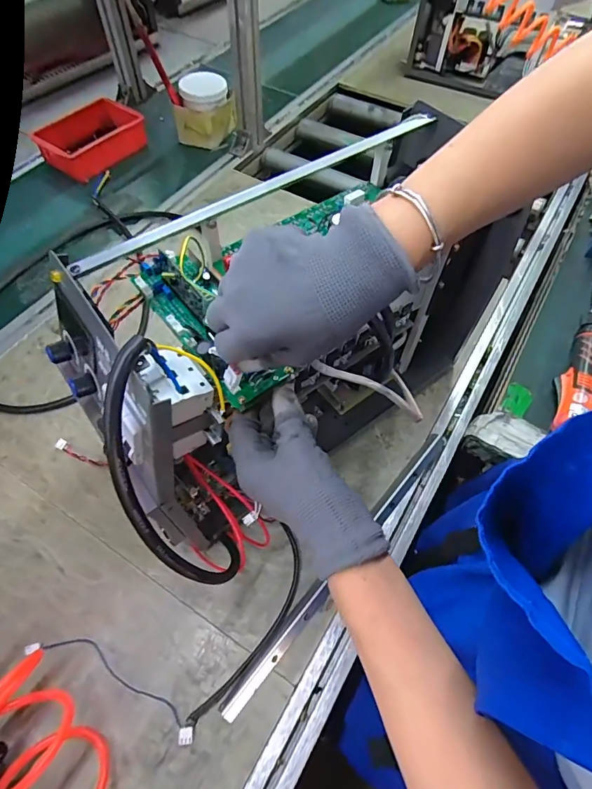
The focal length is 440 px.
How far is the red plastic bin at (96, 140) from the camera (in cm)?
93.8
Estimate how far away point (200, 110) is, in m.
0.910
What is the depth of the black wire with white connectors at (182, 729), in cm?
45.7
